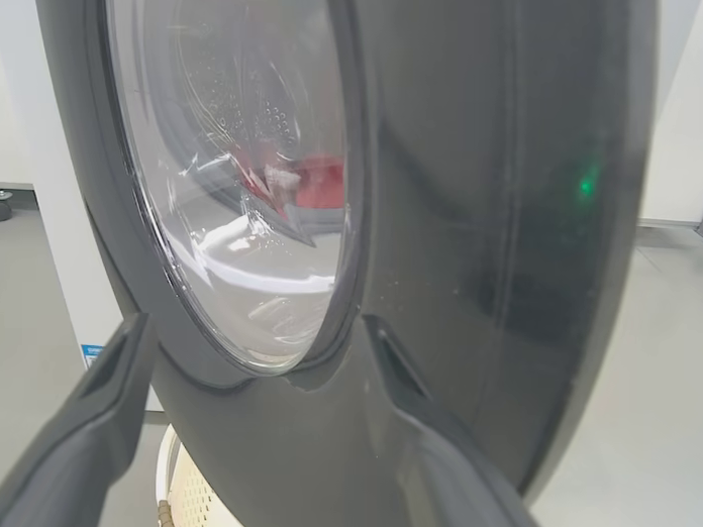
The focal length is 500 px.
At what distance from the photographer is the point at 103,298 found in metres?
0.53

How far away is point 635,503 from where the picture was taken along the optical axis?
2.020 ft

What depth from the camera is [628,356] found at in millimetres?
849

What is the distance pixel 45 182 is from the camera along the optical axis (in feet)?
1.49

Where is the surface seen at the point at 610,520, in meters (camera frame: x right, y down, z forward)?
(0.289, 0.290, 0.591)

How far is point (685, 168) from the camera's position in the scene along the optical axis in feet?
3.72

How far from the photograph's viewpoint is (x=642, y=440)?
0.70m

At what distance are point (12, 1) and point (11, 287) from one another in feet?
1.97

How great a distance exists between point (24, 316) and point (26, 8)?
547 mm

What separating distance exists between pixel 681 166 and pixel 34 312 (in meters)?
1.29

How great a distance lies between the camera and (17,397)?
0.60 m

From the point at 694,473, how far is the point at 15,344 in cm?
94.5

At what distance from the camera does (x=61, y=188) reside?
45.8 centimetres

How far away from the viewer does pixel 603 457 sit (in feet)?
2.19

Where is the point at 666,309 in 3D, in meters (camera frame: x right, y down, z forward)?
(0.560, 0.084, 0.980)

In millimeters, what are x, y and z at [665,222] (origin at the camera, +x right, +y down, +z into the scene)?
(679, -88, 1199)
